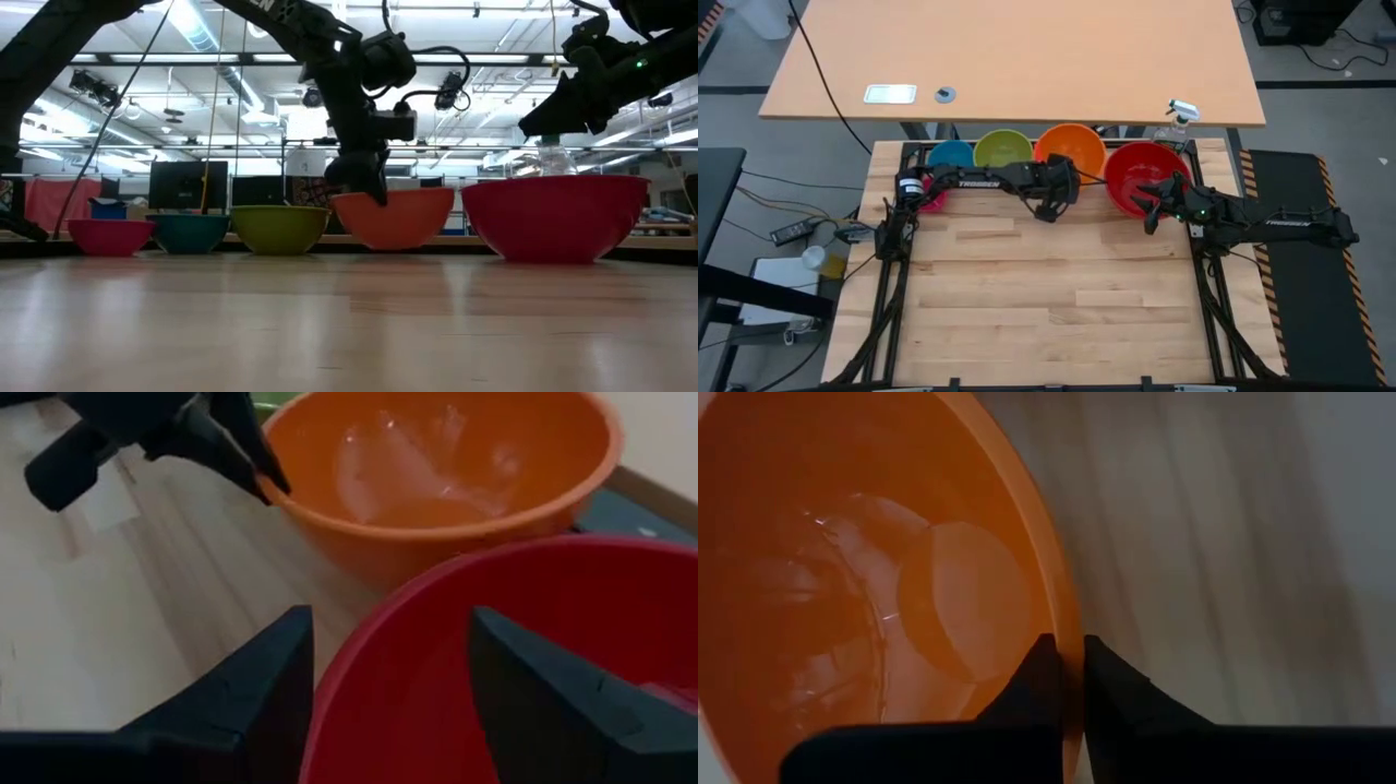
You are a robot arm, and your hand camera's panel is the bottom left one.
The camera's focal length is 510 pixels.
Operator: What's the distance from my viewpoint to the orange bowl at x=461, y=450?
A) 87.7cm
B) 40.3cm
C) 190.6cm
D) 18.5cm
Robot: B)
Operator: Left or right: where is the orange bowl at x=461, y=450 relative to the jaws?
A) left
B) right
Robot: B)
